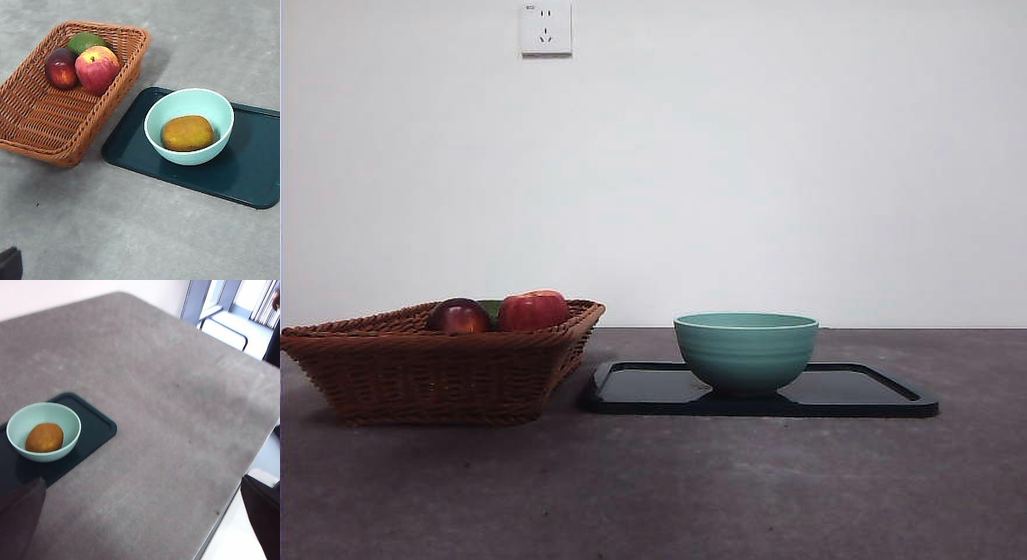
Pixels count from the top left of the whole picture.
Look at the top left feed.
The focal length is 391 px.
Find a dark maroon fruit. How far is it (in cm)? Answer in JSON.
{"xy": [62, 69], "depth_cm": 63.9}
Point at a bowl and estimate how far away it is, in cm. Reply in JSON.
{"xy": [189, 154], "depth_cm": 49.4}
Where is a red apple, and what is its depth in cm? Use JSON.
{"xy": [96, 69], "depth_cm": 60.6}
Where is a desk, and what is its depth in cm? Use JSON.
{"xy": [167, 253], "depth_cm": 47.3}
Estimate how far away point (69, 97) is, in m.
0.669
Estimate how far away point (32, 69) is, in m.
0.666
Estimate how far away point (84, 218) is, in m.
0.523
